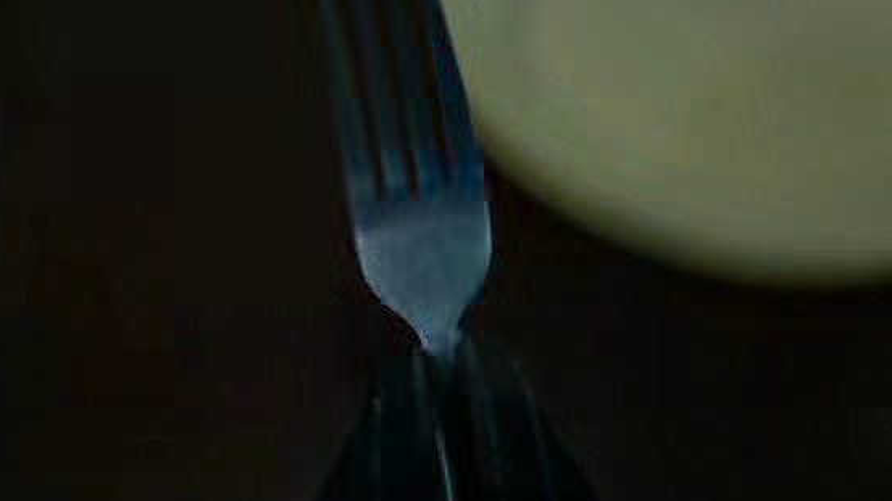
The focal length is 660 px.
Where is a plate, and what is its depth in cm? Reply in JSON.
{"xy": [594, 0], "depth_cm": 23.0}
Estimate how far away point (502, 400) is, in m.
0.082
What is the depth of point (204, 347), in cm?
16.7
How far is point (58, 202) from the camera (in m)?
0.193
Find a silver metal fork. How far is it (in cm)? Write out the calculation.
Location: (418, 205)
Opposite edges: (344, 169), (478, 146)
Size in the image = √((478 - 344)² + (169 - 146)²) = 136 px
Real size ≈ 2.5 cm
Depth = focal length × real size / size in the image = 660 × 2.5 / 136 = 12.1 cm
